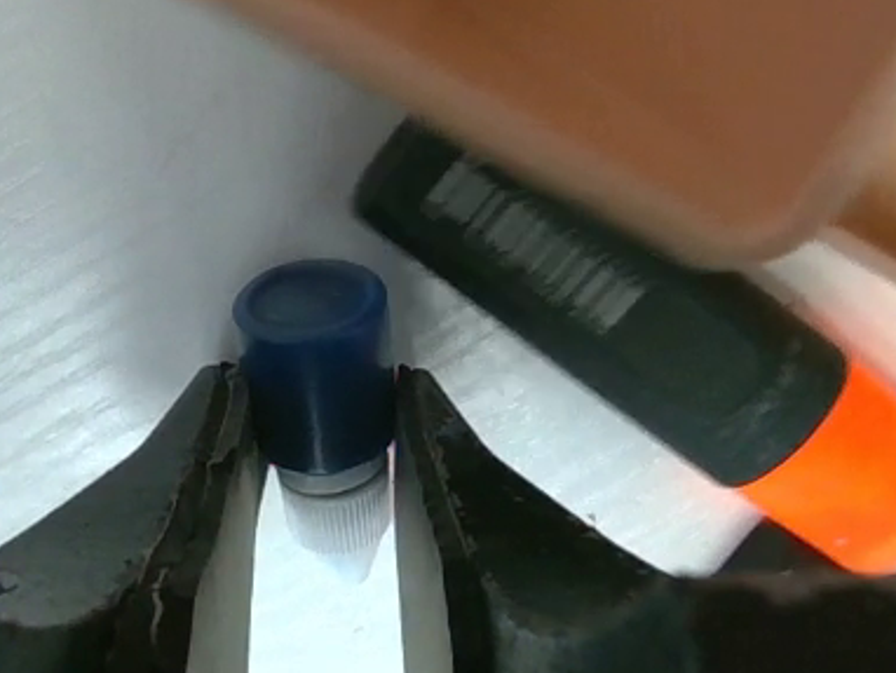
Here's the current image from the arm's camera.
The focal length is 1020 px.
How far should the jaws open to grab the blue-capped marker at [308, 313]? About 1.9 cm.
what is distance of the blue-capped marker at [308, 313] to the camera Depth: 13.1 cm.
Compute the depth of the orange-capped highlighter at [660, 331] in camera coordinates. 13.6 cm, roughly.
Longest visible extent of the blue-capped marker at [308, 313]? 3.2 cm or so.
